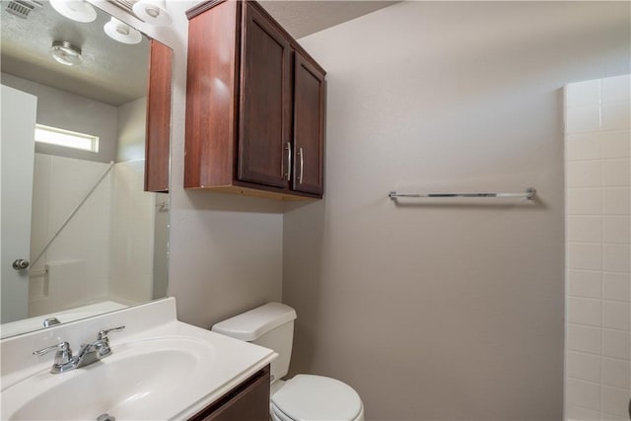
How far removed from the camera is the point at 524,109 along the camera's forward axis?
131cm

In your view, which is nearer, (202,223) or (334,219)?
(202,223)

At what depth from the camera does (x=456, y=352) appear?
1412 mm

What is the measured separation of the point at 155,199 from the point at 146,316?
48cm

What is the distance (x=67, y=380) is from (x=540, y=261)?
1806 mm

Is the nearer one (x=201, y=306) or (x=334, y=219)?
(x=201, y=306)

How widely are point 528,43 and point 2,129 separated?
6.79 ft

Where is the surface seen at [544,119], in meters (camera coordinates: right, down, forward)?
(1.06, -0.42, 1.27)

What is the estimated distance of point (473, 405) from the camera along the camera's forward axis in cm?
137

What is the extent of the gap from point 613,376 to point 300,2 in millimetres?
2311

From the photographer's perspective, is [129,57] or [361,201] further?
[361,201]

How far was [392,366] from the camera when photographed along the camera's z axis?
1.56 m

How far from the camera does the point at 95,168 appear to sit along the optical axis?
1.01 m

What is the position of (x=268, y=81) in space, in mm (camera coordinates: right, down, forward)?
(-215, -592, 1266)

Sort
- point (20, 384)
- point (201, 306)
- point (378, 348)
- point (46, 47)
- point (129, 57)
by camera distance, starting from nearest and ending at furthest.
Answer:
point (20, 384), point (46, 47), point (129, 57), point (201, 306), point (378, 348)

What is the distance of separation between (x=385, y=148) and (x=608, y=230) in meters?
1.03

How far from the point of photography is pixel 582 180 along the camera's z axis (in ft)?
3.86

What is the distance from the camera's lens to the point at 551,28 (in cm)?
127

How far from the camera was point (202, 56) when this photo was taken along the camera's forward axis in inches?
47.8

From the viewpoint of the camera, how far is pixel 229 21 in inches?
44.3

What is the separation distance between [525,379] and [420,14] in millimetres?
1939

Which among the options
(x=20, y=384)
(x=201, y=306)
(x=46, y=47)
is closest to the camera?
(x=20, y=384)

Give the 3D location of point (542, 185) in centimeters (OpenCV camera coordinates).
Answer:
(105, -11, 127)
